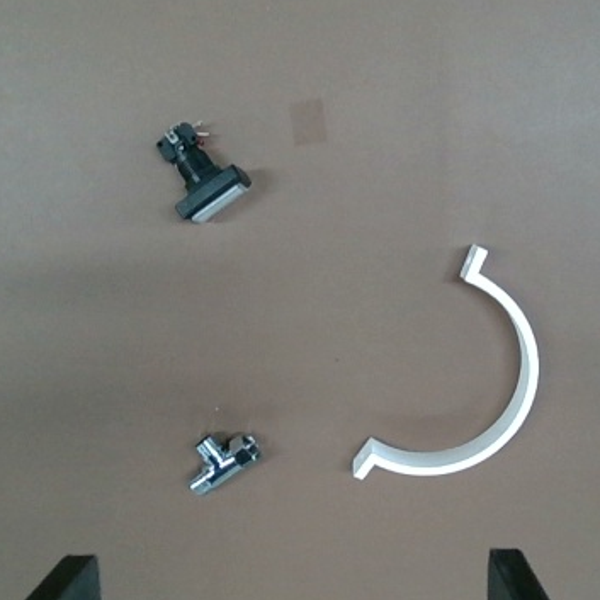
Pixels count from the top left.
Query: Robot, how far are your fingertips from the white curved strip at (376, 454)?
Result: Around 34.3 centimetres
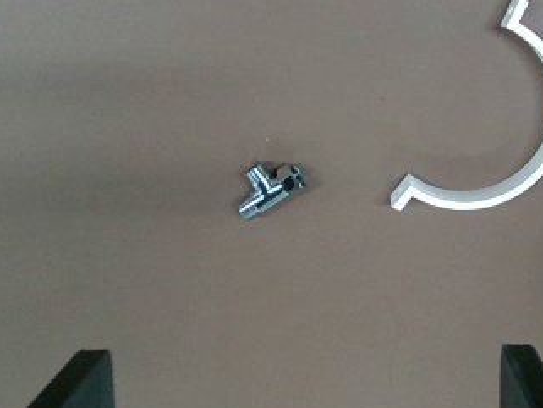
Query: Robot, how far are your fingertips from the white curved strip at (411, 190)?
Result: Around 37.5 centimetres
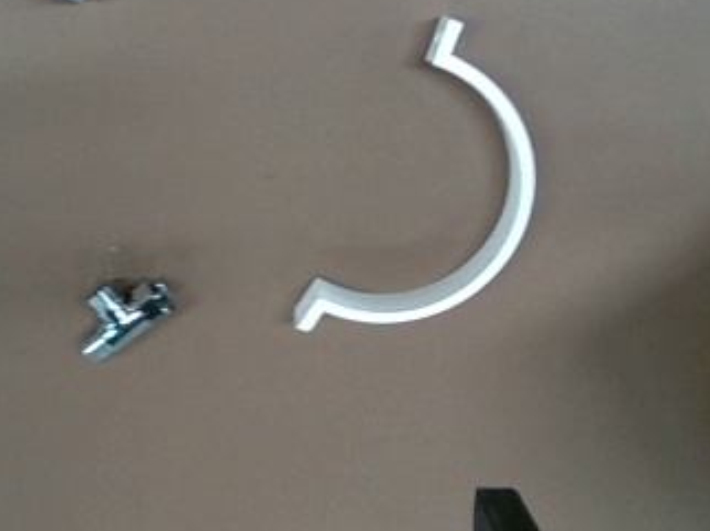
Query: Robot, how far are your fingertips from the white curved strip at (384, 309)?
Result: Around 34.4 centimetres
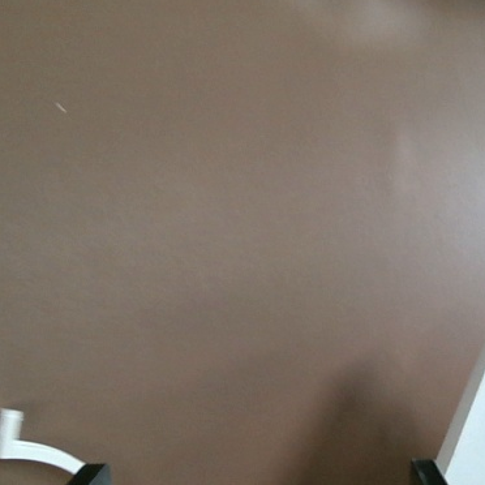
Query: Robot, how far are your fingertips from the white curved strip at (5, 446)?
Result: Around 19.4 centimetres
